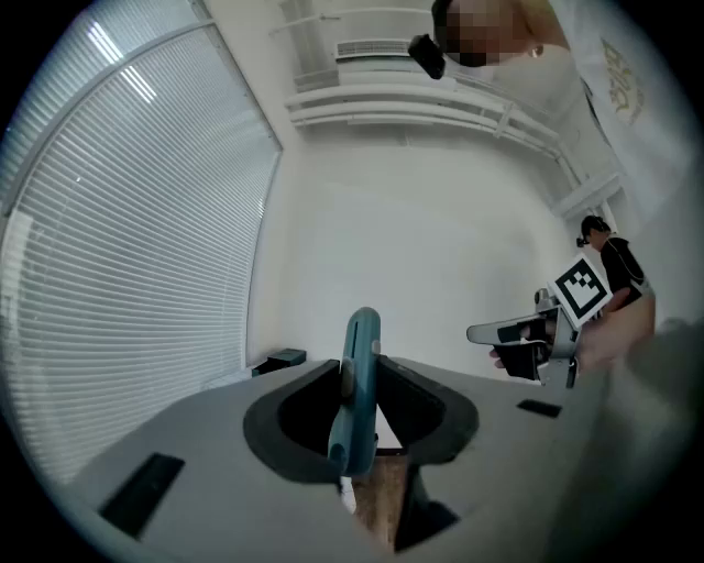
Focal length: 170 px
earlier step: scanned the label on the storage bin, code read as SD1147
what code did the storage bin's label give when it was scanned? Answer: SD1147
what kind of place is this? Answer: it's an indoor room with white walls, overhead pipes and big window blinds.
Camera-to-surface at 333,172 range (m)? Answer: ~1.29 m
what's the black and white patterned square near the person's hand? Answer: a printed fiducial marker
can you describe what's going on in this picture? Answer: a gripper is holding a slim teal object upright between its dark jaws in a white room. a person with a blurred face leans in at the top right, and a hand with a gripper device and a marker is on the right. another person in a dark top stands in the background, and there are blinds on the left.
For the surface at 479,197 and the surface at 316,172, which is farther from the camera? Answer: the surface at 316,172
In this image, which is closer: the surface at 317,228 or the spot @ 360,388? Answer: the spot @ 360,388
